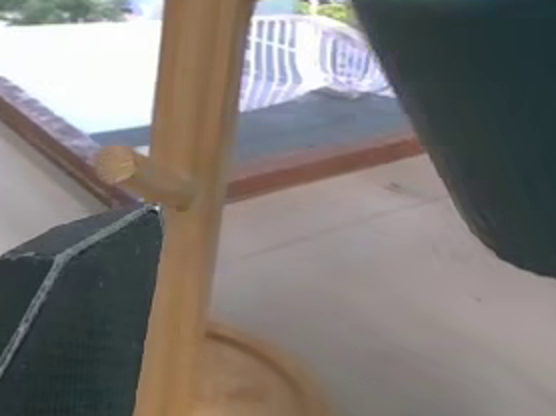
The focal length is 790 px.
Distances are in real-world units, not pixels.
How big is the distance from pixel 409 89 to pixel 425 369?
20.4cm

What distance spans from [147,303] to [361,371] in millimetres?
258

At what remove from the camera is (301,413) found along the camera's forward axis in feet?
0.989

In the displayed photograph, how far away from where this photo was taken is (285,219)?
0.465m

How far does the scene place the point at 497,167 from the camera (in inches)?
6.86

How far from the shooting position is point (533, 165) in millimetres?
168

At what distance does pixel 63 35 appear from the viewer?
26.05 inches

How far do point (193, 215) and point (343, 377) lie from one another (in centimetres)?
13.2

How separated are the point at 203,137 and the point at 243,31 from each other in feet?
0.106

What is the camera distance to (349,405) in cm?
32.3

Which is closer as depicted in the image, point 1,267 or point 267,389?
point 1,267

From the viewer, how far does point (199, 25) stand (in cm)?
21.4

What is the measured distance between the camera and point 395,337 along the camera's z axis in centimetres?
36.9

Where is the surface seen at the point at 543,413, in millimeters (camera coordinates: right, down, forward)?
(113, 88, 330)

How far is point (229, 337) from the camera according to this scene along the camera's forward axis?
0.330 metres

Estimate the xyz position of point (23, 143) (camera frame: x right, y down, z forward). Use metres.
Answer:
(-0.155, -0.040, 0.503)

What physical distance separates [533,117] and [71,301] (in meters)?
0.108

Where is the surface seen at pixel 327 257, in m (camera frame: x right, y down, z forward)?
(0.027, 0.026, 0.433)

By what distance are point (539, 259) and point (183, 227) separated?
105mm
